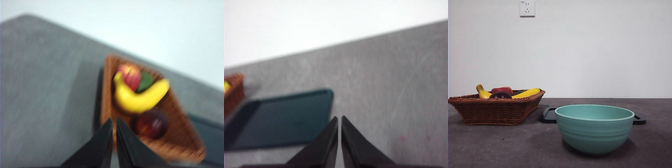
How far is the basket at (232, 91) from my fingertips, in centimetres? about 44.1 centimeters
